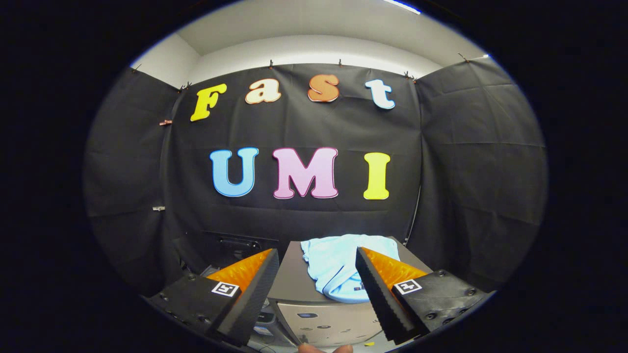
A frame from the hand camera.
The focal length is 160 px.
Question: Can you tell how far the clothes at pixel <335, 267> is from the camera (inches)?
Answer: In camera coordinates, the clothes at pixel <335, 267> has a depth of 12.7 in.

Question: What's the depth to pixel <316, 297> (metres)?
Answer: The camera sees pixel <316, 297> at a depth of 0.243 m.

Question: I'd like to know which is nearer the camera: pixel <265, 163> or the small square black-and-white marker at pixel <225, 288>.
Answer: Comparing pixel <265, 163> with the small square black-and-white marker at pixel <225, 288>, the nearer to the camera is the small square black-and-white marker at pixel <225, 288>.

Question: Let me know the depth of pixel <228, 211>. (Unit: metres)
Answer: Along the camera's viewing axis, pixel <228, 211> is 0.808 m out.

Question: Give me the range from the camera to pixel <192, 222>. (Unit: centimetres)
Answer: The camera is separated from pixel <192, 222> by 79.0 cm.

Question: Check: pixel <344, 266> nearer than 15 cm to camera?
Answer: Nope

